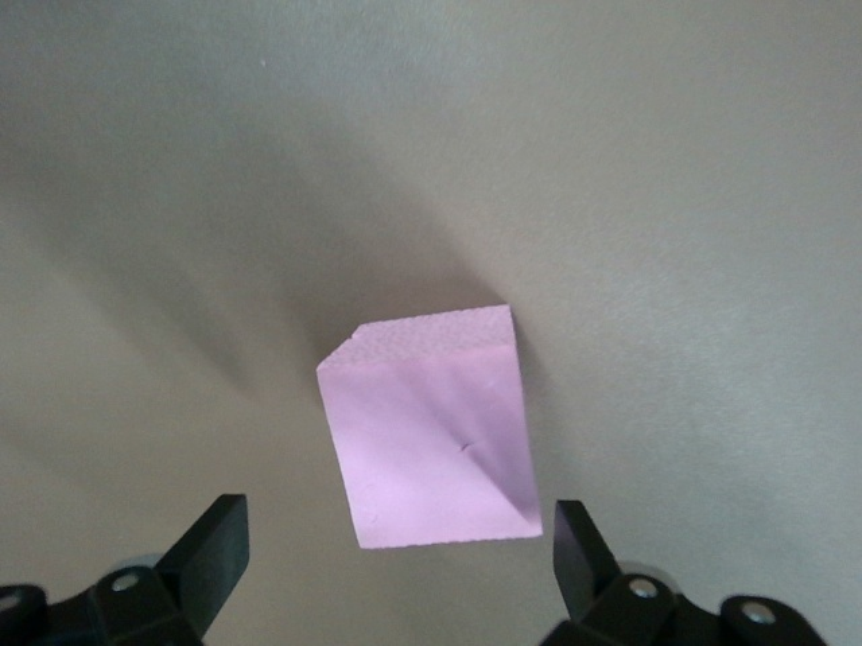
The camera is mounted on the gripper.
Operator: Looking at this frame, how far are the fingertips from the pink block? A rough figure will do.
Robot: 2 inches.
